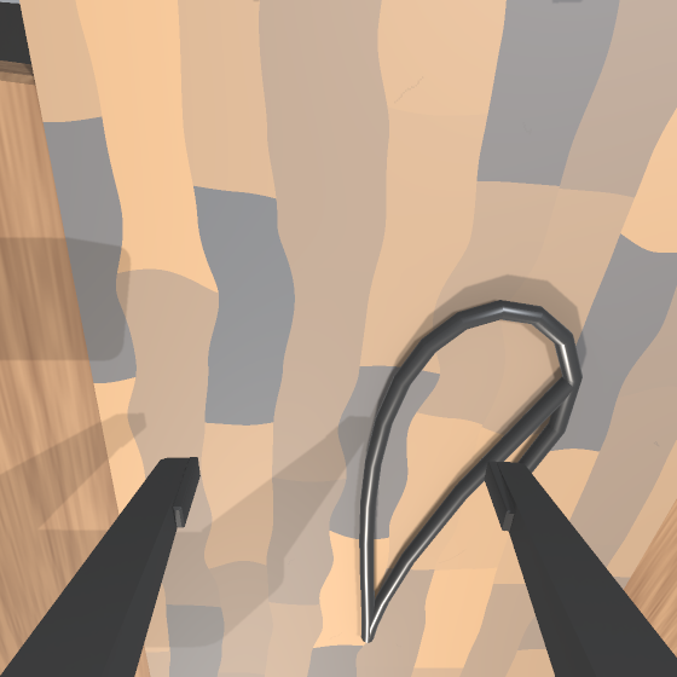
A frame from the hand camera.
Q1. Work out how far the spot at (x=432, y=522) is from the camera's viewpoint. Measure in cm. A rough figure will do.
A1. 23

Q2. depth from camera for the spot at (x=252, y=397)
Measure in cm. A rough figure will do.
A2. 20

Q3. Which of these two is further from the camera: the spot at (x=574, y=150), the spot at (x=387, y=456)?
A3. spot at (x=387, y=456)

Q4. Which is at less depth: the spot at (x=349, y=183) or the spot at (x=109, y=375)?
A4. spot at (x=349, y=183)

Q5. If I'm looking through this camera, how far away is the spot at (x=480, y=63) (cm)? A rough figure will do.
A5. 14

